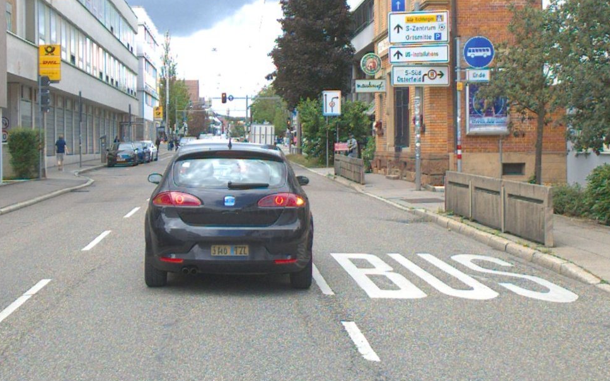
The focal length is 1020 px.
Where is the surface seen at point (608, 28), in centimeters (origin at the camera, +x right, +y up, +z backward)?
(496, 254, -1679)

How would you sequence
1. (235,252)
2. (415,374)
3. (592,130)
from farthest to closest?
(592,130) → (235,252) → (415,374)

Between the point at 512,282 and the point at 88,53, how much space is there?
57.2 m

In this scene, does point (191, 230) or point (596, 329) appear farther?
point (191, 230)

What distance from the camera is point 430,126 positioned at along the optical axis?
100 feet

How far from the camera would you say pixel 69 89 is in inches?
2244

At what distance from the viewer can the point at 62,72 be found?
5458cm

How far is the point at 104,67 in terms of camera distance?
74213 millimetres

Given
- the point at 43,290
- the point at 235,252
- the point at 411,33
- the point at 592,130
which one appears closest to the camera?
the point at 235,252

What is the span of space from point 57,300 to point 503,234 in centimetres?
797

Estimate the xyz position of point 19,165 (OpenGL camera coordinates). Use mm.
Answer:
(-10470, 850, -36809)

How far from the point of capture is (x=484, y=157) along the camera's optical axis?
30.6 meters

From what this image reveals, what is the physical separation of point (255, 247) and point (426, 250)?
560 centimetres

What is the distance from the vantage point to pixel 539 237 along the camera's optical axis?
48.0 feet

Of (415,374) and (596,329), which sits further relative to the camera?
(596,329)

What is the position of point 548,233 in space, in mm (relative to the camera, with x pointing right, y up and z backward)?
(3336, -557, -14194)

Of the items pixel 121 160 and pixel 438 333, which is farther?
pixel 121 160

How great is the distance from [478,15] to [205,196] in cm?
2223

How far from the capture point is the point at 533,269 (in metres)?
12.9

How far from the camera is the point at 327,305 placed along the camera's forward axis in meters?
9.68

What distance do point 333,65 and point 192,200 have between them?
48218mm

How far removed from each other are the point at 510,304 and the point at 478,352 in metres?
2.41

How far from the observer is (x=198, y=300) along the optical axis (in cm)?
975
